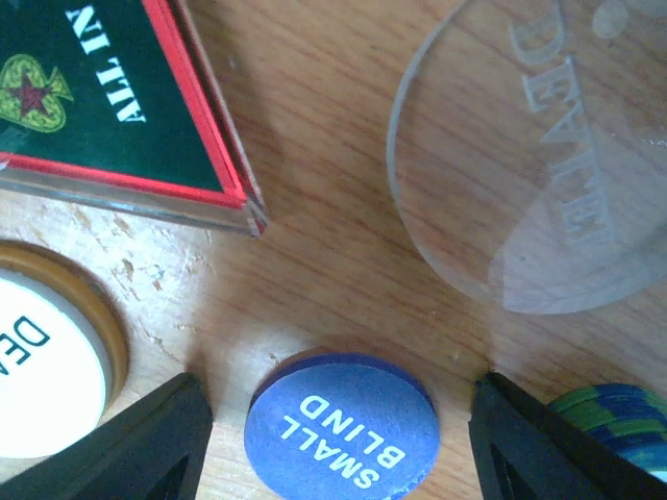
For point (437, 411) versus point (142, 114), closer to the camera is point (142, 114).
Going straight from point (437, 411) to point (19, 376) covers 0.093 meters.
Point (419, 325) appears at a camera distance of 0.089 meters.
